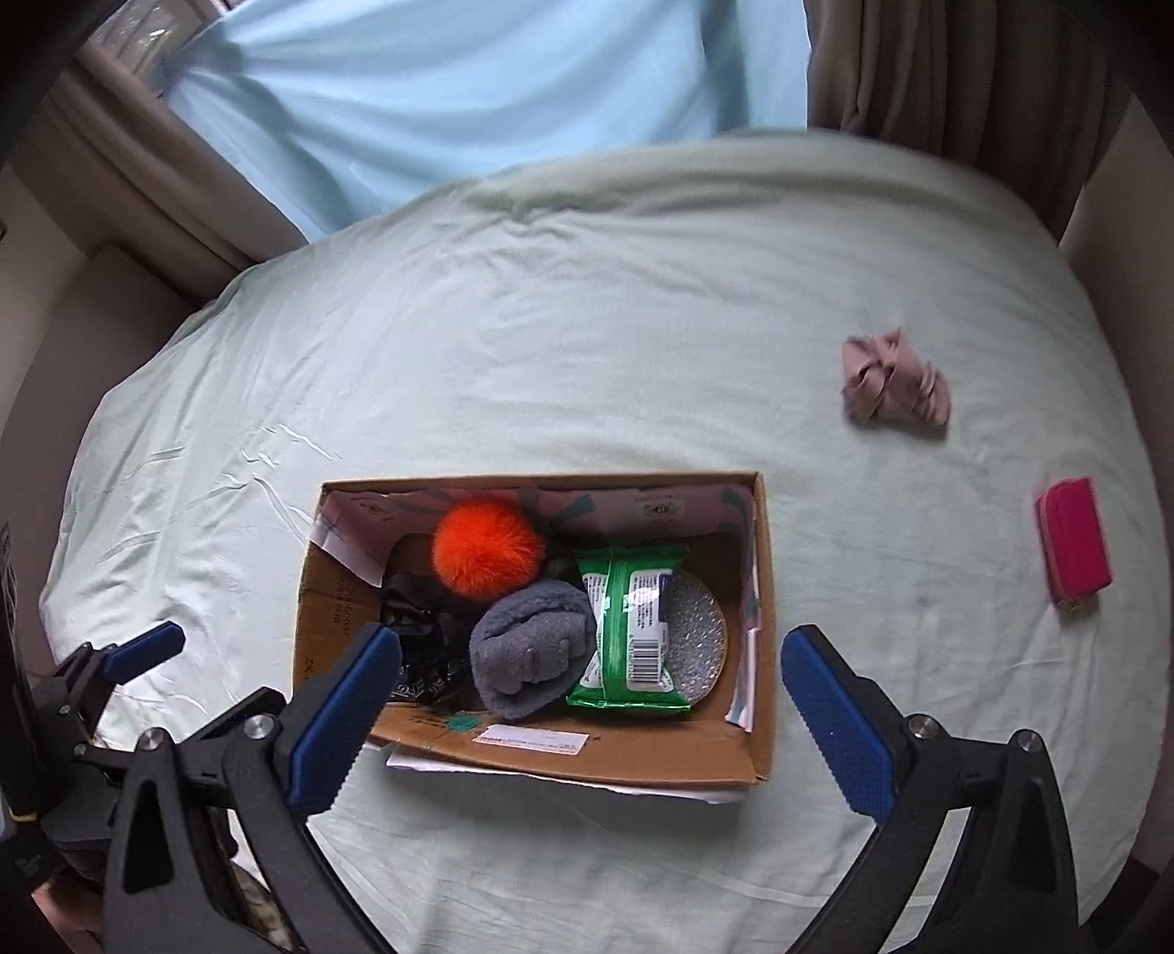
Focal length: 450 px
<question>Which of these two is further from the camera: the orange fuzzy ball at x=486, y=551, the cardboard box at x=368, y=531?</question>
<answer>The cardboard box is the farther one.</answer>
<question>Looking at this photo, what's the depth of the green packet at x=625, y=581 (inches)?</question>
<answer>10.8 inches or so.</answer>
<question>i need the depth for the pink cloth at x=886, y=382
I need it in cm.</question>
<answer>Estimated at 29.3 centimetres.</answer>
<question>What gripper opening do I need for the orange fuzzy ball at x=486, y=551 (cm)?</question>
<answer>Around 6.8 centimetres, I'd say.</answer>
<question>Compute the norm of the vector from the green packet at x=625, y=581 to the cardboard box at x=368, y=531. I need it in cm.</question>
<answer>Close to 21.8 centimetres.</answer>
